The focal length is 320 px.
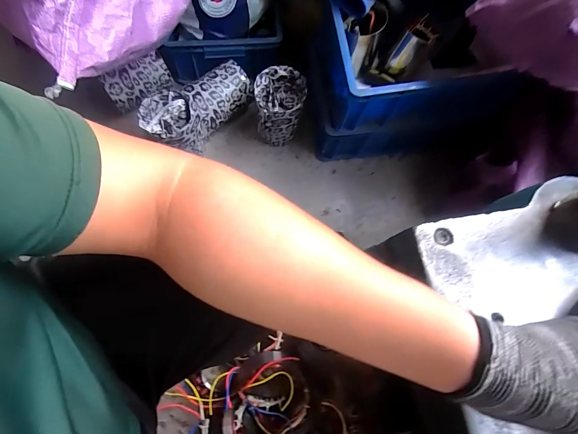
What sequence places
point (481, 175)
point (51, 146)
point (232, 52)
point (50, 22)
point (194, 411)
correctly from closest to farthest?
point (51, 146)
point (50, 22)
point (194, 411)
point (481, 175)
point (232, 52)

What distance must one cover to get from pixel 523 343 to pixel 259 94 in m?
0.713

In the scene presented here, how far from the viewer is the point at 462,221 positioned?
38.9 centimetres

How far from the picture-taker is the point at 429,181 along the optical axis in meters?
0.863

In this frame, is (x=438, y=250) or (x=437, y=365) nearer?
(x=437, y=365)

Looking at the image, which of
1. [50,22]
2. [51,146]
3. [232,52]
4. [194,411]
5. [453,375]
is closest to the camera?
[51,146]

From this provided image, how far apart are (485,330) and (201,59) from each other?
0.842m

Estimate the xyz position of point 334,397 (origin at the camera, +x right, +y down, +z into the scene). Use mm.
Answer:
(88, 354, 623)

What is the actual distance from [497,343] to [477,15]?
0.558m

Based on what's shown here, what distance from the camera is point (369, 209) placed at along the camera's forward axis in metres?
0.884

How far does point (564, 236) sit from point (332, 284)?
12.26 inches

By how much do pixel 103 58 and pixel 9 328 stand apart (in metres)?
0.361

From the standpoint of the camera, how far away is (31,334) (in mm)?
222

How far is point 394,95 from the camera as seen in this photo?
2.077ft

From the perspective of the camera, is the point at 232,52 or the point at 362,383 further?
the point at 232,52

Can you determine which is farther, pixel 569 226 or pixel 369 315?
pixel 569 226

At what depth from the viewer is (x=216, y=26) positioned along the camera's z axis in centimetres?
76.7

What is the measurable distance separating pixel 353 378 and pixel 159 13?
0.804 meters

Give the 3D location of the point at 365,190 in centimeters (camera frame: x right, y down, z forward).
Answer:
(20.2, -7.1, 88.2)

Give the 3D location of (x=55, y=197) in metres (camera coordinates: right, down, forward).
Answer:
(-0.145, -0.012, 0.189)

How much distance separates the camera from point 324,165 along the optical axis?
866mm

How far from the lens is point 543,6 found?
0.468m

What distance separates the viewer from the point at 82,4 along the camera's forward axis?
39.0 centimetres
